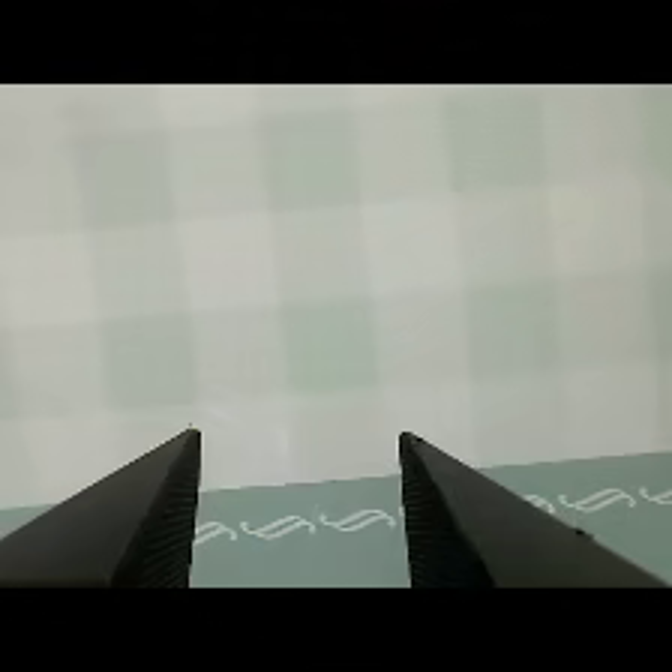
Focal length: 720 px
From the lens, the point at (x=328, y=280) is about thirty-one centimetres away.
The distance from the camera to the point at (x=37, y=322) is thirty-one centimetres.
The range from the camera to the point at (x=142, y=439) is thirty-two centimetres.
